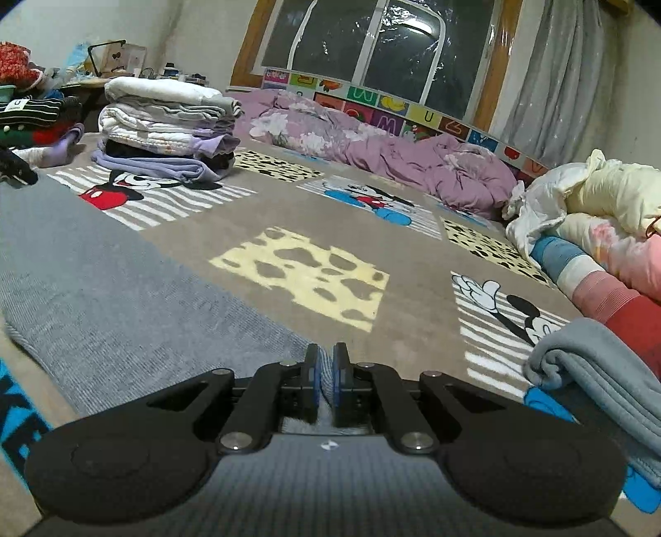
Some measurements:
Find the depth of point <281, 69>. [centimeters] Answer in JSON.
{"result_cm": 145.9}
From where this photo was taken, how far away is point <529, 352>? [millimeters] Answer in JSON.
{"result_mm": 258}
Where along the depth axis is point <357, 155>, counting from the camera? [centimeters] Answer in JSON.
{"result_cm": 122.6}
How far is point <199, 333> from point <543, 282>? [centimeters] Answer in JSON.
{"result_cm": 65.8}
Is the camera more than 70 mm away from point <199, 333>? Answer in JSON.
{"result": true}
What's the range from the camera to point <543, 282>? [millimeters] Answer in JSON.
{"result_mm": 539}
